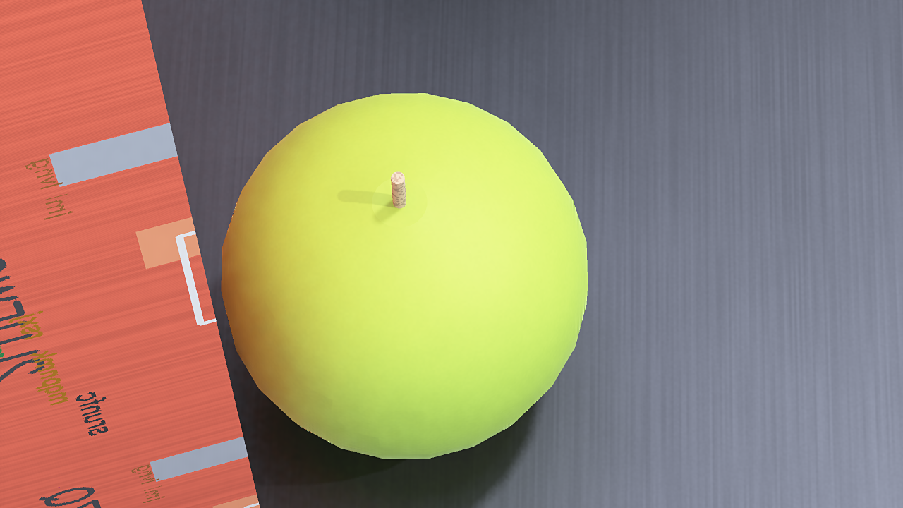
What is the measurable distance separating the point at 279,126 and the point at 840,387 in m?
0.130

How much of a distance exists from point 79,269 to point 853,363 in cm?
20.3

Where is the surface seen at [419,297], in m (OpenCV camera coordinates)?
(-0.006, 0.008, 0.505)

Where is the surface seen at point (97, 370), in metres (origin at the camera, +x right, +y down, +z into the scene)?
(-0.058, 0.019, 0.452)

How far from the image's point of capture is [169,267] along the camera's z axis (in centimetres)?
42.5

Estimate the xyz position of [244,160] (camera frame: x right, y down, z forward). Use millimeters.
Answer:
(-44, -20, 587)

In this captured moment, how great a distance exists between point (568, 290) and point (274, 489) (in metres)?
0.078

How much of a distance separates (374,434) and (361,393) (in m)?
0.011

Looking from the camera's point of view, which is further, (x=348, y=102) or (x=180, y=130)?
(x=180, y=130)

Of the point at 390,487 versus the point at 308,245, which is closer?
the point at 308,245

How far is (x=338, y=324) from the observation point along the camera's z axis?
0.507 metres

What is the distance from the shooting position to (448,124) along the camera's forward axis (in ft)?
1.711

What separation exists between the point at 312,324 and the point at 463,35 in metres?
0.111

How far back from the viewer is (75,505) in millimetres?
502

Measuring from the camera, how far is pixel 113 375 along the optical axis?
0.456 m

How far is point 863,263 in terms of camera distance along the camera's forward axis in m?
0.575

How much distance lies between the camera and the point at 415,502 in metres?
0.554

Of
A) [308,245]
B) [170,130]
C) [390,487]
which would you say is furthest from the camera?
[390,487]

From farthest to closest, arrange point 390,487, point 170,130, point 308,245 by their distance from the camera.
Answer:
1. point 390,487
2. point 308,245
3. point 170,130

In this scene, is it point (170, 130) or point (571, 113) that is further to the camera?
point (571, 113)

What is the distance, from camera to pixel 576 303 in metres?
0.527

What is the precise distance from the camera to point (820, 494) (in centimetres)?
55.4

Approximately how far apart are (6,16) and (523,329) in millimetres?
184
